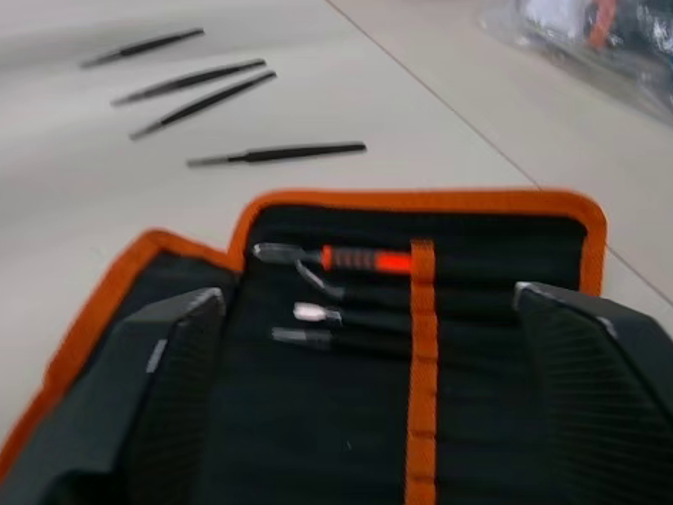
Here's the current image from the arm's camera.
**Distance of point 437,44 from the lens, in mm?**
Looks like 481 mm.

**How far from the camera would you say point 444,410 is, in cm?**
21.4 cm or so.

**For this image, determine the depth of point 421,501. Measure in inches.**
Depth: 7.4 in.

